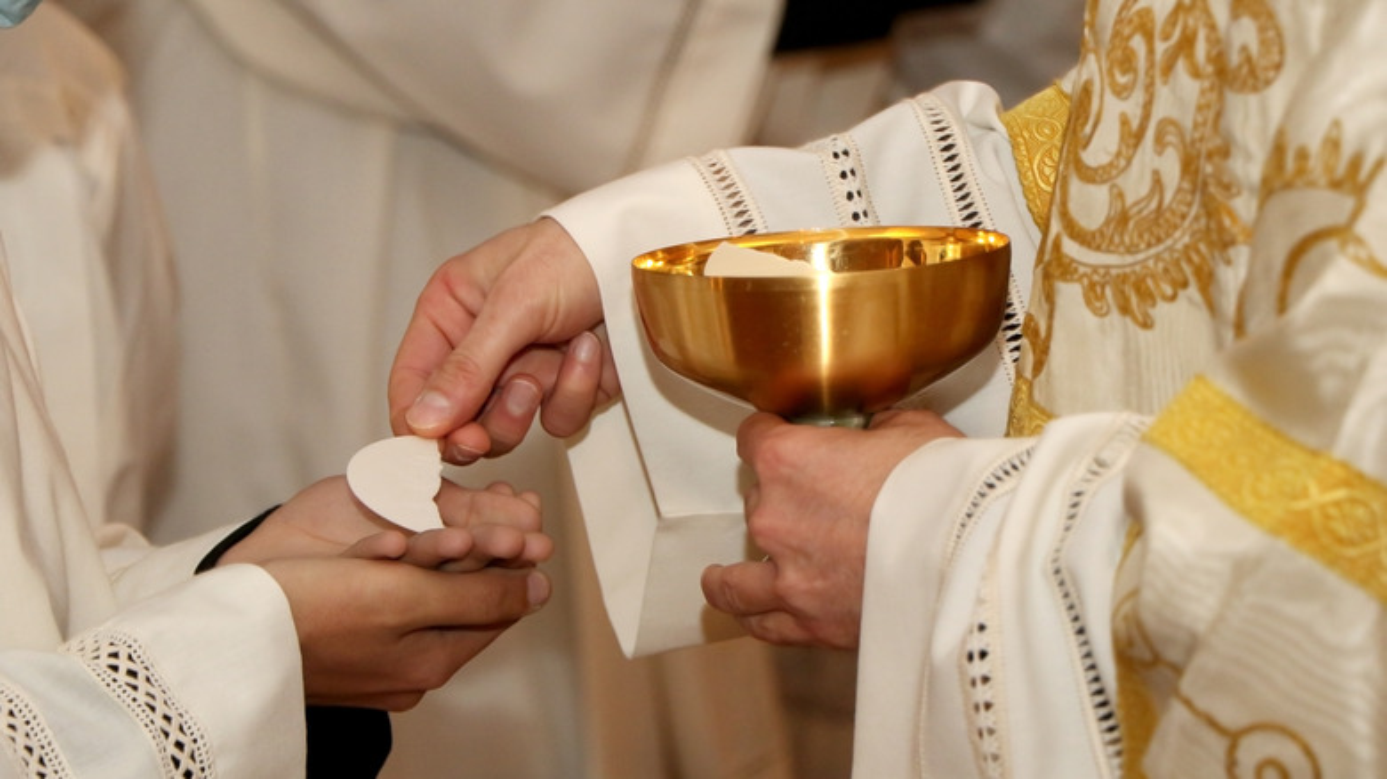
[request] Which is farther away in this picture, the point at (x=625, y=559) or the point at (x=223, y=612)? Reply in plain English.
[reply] The point at (x=625, y=559) is deeper.
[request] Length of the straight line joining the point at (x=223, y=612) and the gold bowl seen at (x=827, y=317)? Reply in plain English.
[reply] It's about 0.282 metres.
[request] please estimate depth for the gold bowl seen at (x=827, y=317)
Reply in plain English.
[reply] Estimated at 0.904 metres.
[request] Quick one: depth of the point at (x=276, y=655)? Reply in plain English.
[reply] Maybe 0.971 metres.
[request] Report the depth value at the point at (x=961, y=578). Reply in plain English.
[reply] Around 0.872 metres.
